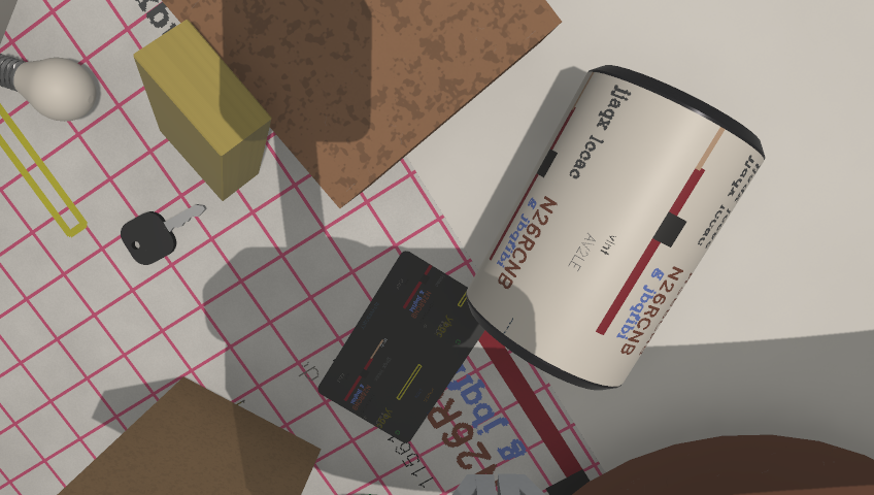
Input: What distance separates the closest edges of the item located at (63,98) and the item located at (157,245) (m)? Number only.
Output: 0.049
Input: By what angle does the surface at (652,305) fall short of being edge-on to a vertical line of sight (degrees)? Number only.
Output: 54
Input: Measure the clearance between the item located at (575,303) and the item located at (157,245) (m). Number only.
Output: 0.130
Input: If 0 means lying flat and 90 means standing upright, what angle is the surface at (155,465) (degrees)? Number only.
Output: 90
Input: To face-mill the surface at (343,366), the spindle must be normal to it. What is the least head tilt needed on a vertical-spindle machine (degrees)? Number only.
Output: 0
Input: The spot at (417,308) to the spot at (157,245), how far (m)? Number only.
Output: 0.128
